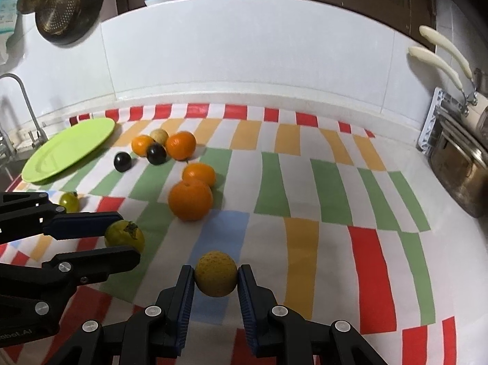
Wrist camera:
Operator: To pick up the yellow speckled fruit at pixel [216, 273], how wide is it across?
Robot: 2.4 cm
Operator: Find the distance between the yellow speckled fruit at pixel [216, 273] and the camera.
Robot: 10.8 cm
